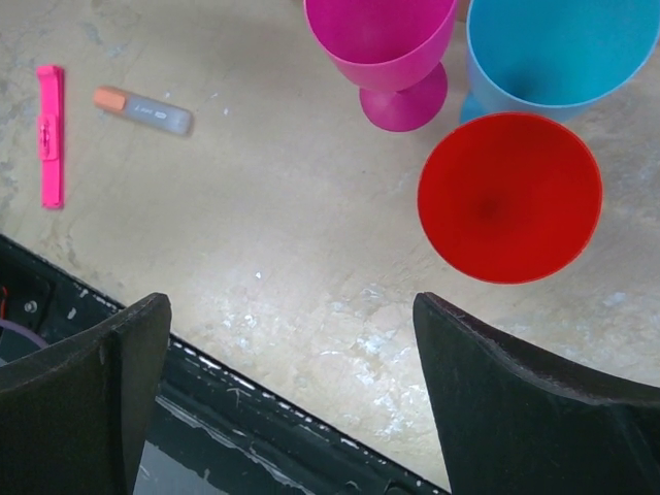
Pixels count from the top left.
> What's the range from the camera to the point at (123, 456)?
10.4 cm
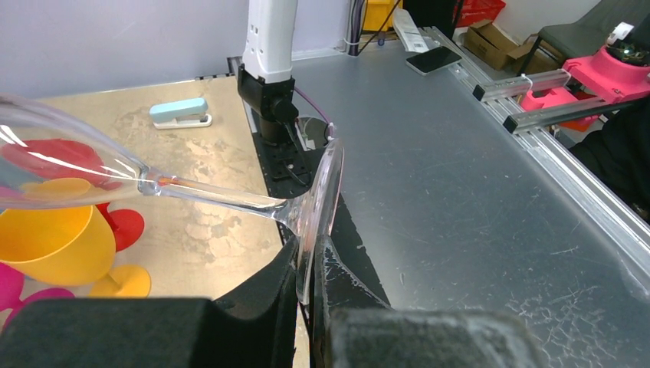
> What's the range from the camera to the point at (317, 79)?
75.0 cm
